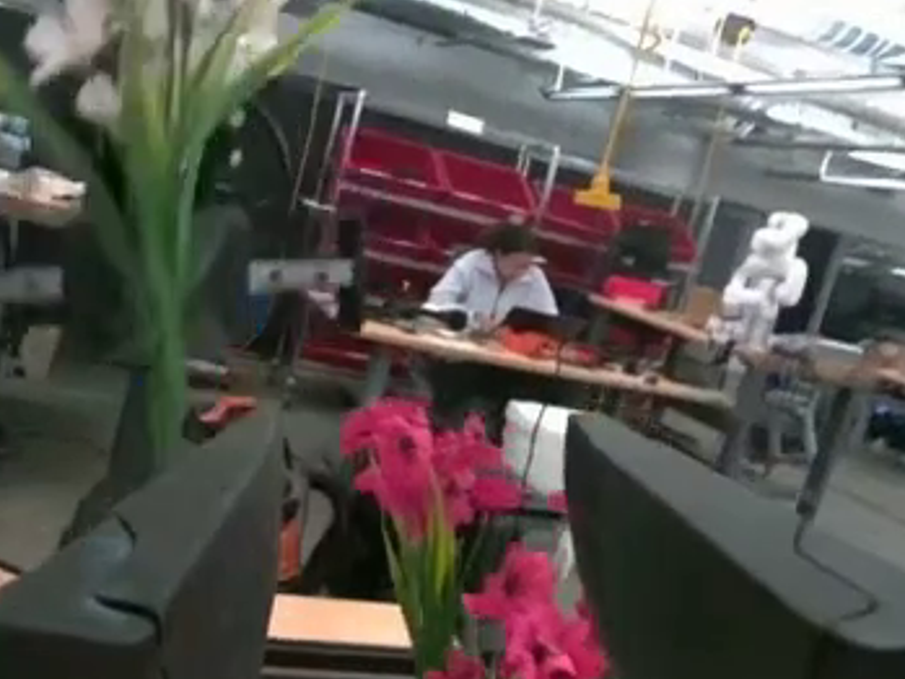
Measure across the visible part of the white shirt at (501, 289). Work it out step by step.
Actual span ≈ 48.2 cm
Edge pixels: (443, 277), (552, 300)
Span in pixels = √((552 − 443)² + (300 − 277)²) = 111 px
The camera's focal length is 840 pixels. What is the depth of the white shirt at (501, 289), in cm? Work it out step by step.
Depth = focal length × actual span ÷ span in pixels = 840 × 48.2 ÷ 111 = 364.8 cm
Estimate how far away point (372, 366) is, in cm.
351.1
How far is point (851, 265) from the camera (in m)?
5.004
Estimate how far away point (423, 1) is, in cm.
476.5
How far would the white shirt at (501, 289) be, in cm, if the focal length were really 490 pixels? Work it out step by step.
Depth = focal length × actual span ÷ span in pixels = 490 × 48.2 ÷ 111 = 212.8 cm
